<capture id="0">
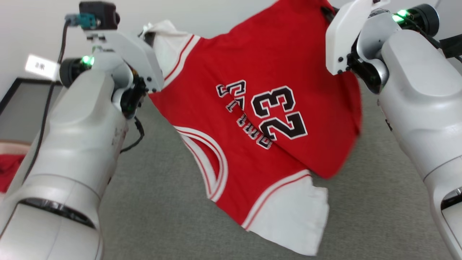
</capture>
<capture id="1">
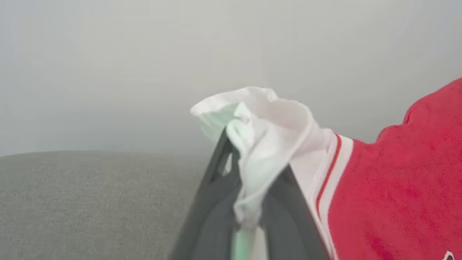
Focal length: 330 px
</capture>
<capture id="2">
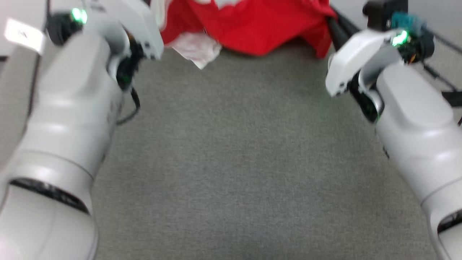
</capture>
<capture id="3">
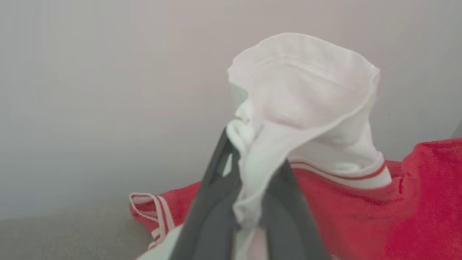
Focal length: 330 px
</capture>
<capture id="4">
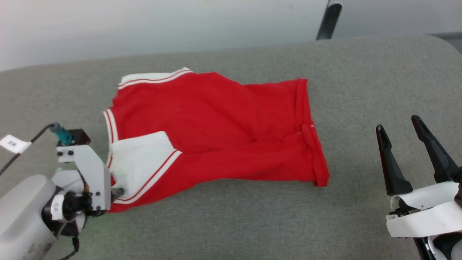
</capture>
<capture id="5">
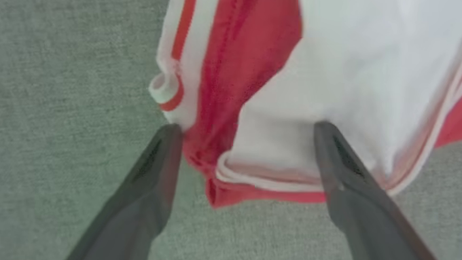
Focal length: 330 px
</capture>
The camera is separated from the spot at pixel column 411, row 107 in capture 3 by 22.1 inches.
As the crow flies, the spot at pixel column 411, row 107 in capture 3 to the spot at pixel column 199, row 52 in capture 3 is 15.2 inches.
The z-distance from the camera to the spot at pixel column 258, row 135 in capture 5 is 4.3 inches.
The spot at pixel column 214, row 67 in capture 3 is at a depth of 17.3 inches.
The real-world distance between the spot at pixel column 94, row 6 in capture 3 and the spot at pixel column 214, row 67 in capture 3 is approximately 6.3 inches.
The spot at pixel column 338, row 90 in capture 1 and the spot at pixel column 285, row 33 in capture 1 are 6.0 inches apart.
